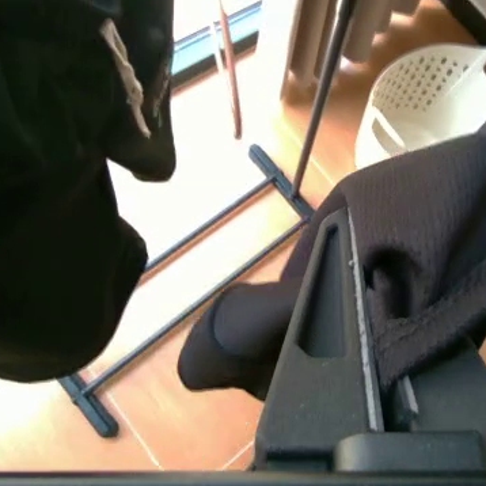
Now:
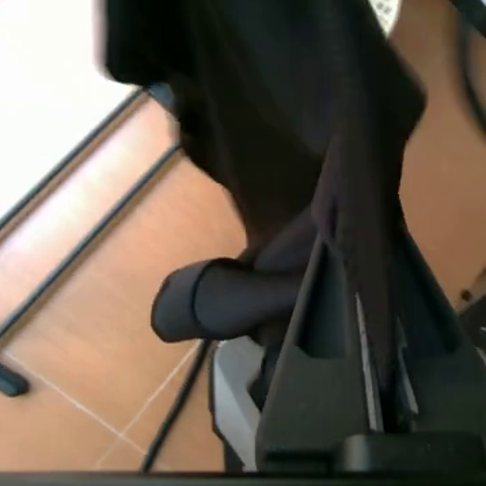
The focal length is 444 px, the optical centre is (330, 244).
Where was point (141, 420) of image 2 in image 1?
out of view
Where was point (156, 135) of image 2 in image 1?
[276, 222]
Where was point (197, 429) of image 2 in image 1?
out of view
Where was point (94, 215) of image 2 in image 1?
[209, 283]
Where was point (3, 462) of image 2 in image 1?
out of view
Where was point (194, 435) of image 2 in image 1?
out of view
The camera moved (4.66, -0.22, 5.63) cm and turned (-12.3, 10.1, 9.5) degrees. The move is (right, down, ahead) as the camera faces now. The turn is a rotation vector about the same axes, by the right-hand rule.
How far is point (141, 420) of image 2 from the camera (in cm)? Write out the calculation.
Same point in image 1: out of view, so can't triangulate
Estimated depth ~ 110.7 cm
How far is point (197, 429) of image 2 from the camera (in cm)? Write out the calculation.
Same point in image 1: out of view, so can't triangulate
Estimated depth ~ 114.6 cm
